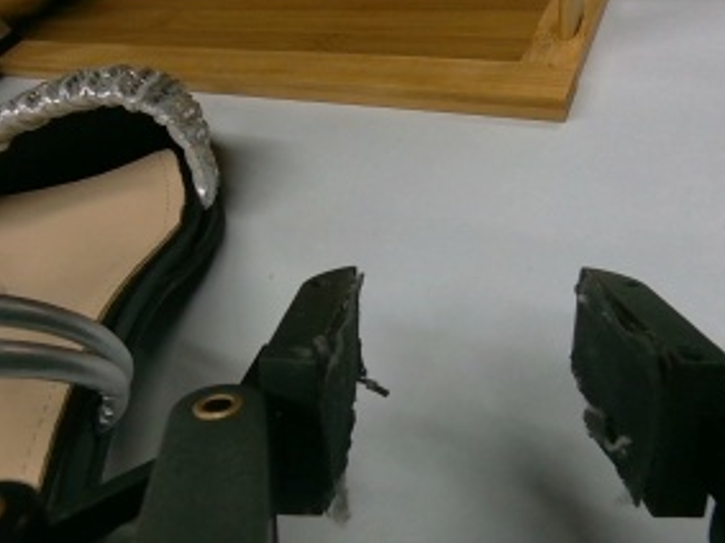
### Is the spot at 426,206 more than 0.1 meters from where the picture was taken?
Yes.

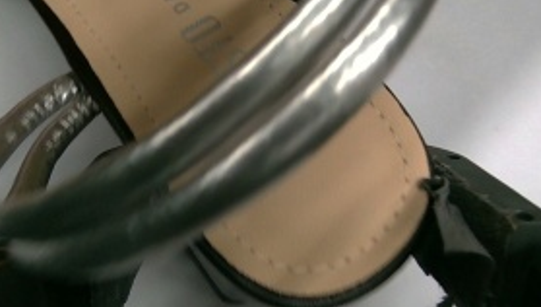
### Is the spot at 379,274 more than 0.1 meters from where the picture was taken?
No.

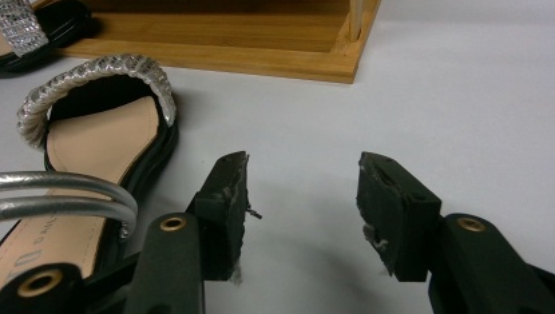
### Is the spot at 404,187 more than 0.14 meters from where the picture was taken?
No.

